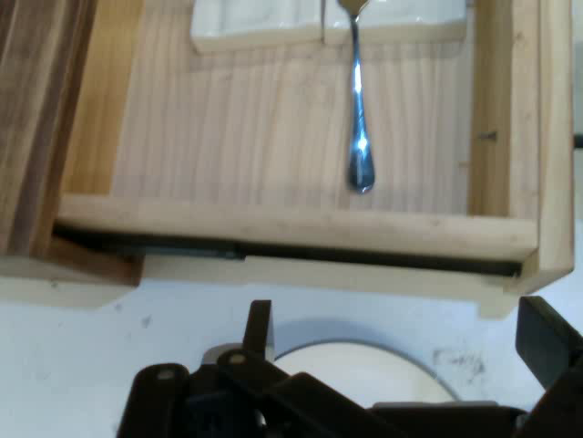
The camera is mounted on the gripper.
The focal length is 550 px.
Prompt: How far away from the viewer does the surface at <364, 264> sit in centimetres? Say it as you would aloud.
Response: Thirty-six centimetres.

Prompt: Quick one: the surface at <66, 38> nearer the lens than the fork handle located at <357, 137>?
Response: Yes.

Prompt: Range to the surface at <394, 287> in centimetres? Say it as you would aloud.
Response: Forty-one centimetres.

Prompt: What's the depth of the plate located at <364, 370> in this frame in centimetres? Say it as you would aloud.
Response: Thirty-nine centimetres.

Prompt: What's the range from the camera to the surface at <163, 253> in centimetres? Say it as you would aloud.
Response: Thirty-eight centimetres.

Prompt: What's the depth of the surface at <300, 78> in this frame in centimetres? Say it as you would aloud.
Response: Forty-four centimetres.

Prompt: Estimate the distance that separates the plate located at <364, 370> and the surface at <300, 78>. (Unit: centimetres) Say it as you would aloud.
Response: Twenty-three centimetres.

